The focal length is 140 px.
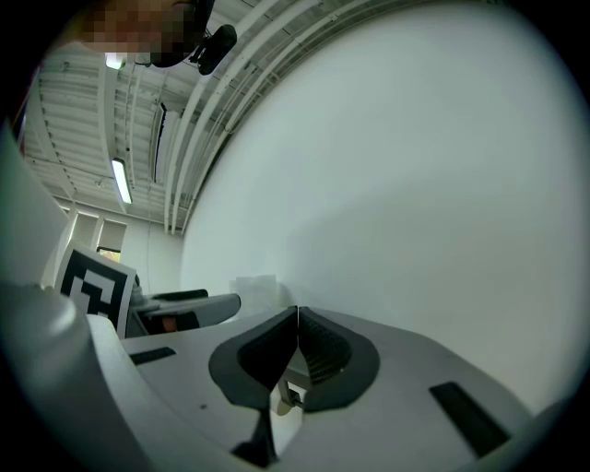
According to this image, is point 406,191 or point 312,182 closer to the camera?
point 406,191

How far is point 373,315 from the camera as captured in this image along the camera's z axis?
0.490ft

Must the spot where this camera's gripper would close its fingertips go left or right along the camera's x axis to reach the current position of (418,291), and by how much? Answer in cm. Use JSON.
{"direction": "right", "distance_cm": 14.5}

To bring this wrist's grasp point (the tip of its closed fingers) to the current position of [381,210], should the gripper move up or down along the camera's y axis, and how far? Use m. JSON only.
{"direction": "up", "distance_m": 0.088}

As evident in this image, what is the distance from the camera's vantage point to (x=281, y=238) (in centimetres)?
30.1

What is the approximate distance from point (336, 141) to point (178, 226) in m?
3.949

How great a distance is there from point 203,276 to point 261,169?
764 millimetres

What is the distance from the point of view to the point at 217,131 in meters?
1.203

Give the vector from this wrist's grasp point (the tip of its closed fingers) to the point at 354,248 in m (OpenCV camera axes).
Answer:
(0.088, -0.036, 0.081)

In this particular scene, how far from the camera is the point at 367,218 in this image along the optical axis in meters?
0.181

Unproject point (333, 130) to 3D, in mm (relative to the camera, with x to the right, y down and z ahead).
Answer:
(80, -233, 257)

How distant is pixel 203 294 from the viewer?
0.190 m

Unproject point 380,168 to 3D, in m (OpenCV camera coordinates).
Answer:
(0.124, -0.102, 0.177)

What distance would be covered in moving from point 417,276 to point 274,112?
83.4 cm

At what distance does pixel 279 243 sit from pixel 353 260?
16.6cm

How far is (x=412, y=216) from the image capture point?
140 mm

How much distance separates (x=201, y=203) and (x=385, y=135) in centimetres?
194.0

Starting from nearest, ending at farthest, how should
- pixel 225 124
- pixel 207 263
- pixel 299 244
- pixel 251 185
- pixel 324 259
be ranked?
pixel 324 259 → pixel 299 244 → pixel 251 185 → pixel 207 263 → pixel 225 124

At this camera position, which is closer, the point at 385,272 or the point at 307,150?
the point at 385,272

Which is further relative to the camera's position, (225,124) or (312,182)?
(225,124)

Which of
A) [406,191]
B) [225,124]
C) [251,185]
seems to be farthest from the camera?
[225,124]

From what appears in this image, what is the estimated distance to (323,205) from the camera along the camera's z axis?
9.45 inches

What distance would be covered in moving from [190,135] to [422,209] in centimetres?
203.4

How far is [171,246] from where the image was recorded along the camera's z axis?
9.533ft

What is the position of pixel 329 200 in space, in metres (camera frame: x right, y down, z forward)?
(0.056, -0.062, 0.232)

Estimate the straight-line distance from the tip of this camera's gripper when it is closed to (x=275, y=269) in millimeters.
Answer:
195

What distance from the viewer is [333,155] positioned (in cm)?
24.4
